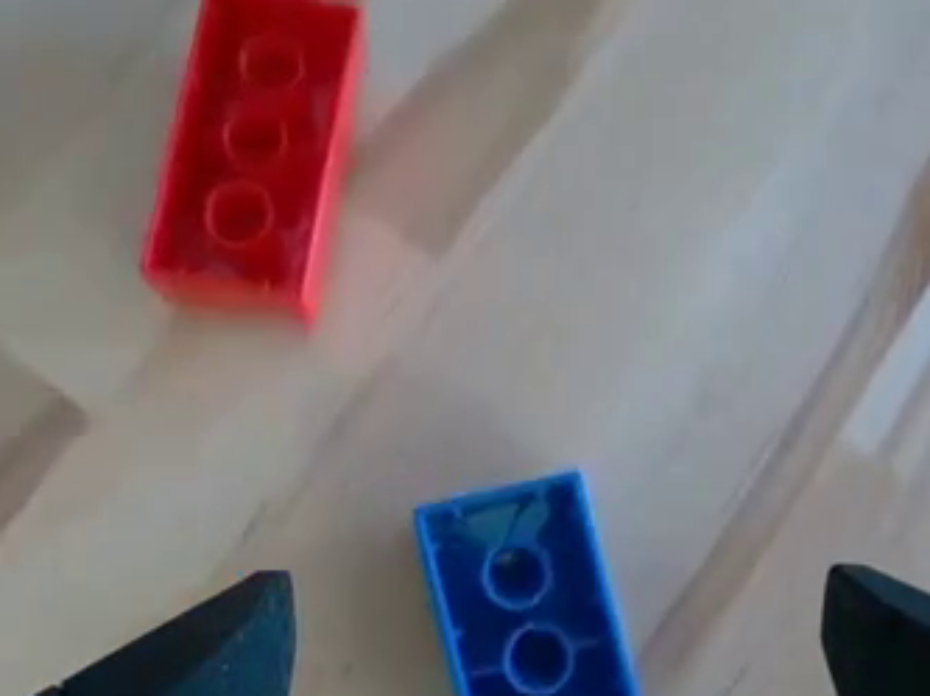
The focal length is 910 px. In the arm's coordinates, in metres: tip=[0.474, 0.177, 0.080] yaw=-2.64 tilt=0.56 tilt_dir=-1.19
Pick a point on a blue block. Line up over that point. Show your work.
Blue block: at (537, 661)
Spot straight below the gripper: (518, 615)
Gap right in the image ≈ 0.003 m
Gap up in the image ≈ -0.009 m
Image right, in the arm's axes = (cos(yaw), sin(yaw)) = (cos(-2.64), sin(-2.64)) = (-0.877, -0.481)
Image up, in the arm's axes = (-sin(yaw), cos(yaw)) = (0.481, -0.877)
Move = gap right * image right + gap up * image up = 0.003 * (-0.877, -0.481) + (-0.009) * (0.481, -0.877) = (-0.007, 0.006) m
Target = tip + move = (0.474, 0.177) + (-0.007, 0.006) = (0.467, 0.183) m
Distance to move = sqrt((-0.007)^2 + 0.006^2) = 0.009 m
Already lined up (within 0.02 m)? 0.009 < 0.02, so yes
